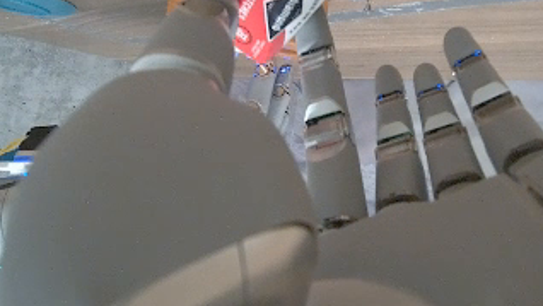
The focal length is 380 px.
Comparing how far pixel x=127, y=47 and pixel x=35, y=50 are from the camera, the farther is pixel x=35, y=50.
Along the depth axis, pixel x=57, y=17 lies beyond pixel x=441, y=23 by 21 cm.
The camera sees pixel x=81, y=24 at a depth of 50 cm.
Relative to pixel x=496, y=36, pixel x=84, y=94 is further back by 51 cm.
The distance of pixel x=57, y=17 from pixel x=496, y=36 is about 48 cm.
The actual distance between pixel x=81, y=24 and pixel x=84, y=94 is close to 30 cm.
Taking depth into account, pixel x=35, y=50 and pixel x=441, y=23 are 70 cm apart.
